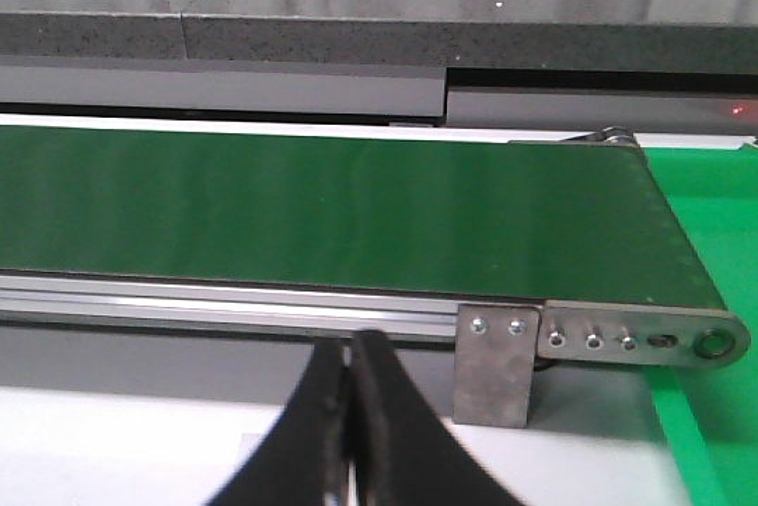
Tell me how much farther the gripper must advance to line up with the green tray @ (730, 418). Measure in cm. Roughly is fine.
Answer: About 16 cm.
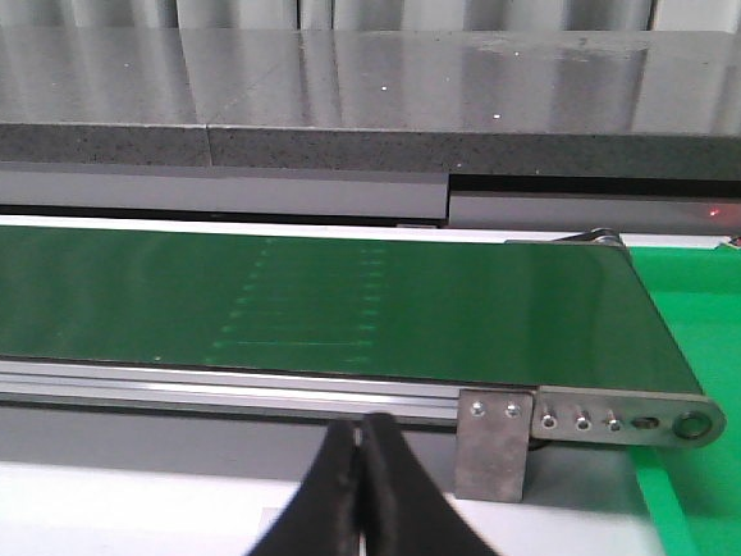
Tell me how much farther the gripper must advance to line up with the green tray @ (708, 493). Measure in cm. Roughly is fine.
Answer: About 16 cm.
